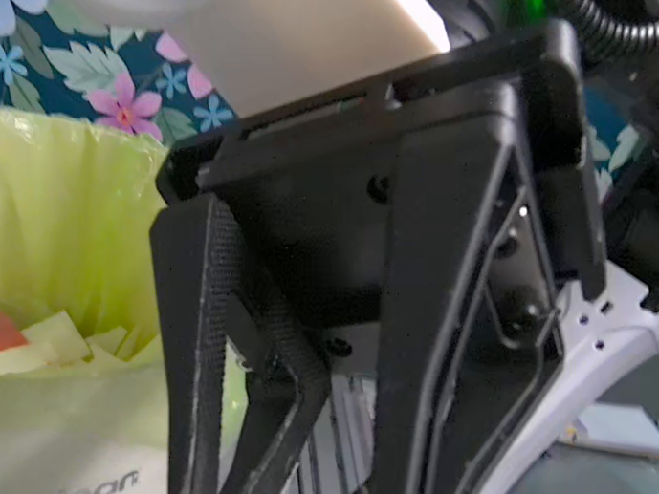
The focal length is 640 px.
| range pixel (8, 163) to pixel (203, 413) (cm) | 34.8 |
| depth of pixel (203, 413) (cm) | 13.7 |
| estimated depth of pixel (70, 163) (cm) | 43.1 |
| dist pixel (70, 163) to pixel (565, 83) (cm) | 36.9 |
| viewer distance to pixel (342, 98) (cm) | 14.9 |
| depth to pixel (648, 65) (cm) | 27.6 |
